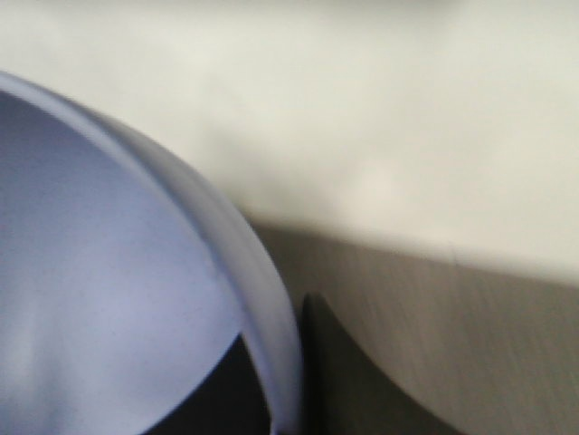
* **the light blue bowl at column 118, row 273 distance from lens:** 6.2 in.
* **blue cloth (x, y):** Not in the image.
